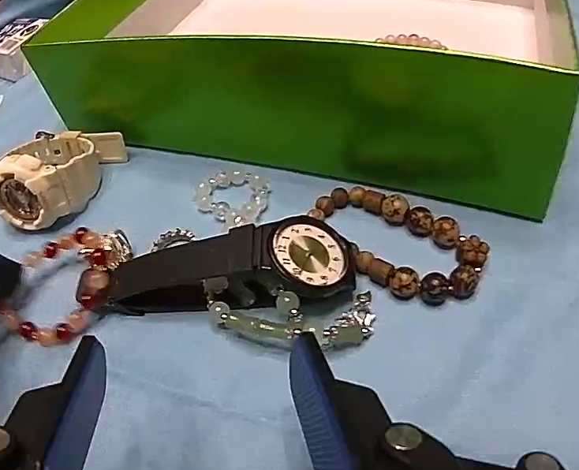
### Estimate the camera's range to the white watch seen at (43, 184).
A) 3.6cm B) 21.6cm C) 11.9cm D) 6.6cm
B) 21.6cm

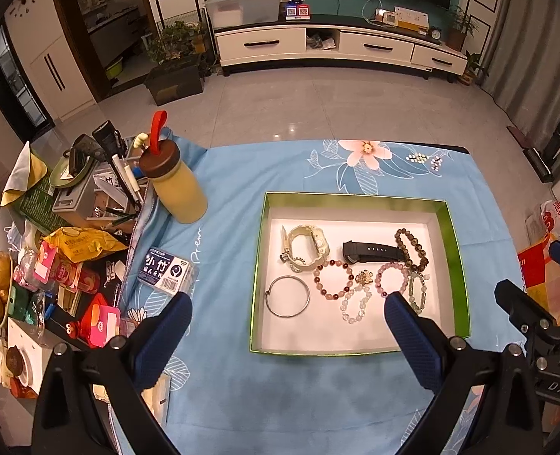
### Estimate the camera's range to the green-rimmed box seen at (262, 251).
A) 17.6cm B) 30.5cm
B) 30.5cm

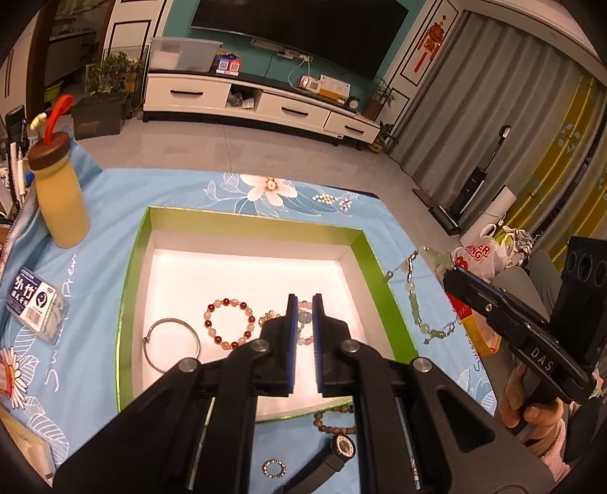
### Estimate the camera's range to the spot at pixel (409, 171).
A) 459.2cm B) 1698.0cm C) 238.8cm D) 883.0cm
C) 238.8cm

